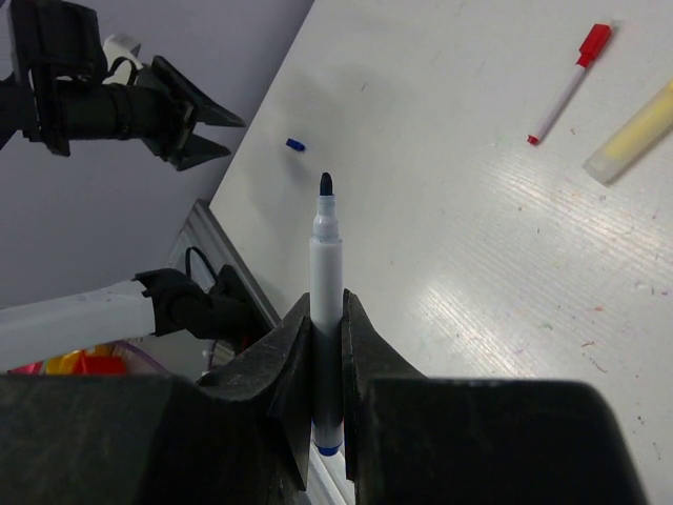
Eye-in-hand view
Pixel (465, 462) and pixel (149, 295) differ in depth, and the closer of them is pixel (465, 462).
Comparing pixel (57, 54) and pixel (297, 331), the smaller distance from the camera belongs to pixel (297, 331).
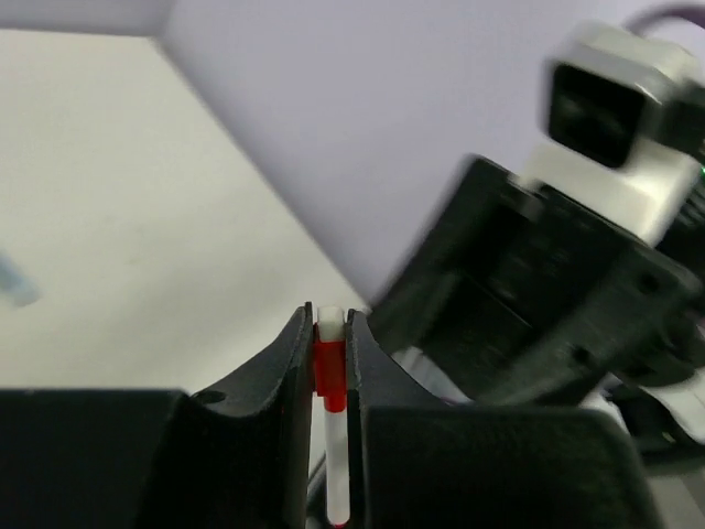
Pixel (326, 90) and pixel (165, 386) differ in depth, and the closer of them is pixel (165, 386).
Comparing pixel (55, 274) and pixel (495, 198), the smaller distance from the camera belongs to pixel (495, 198).
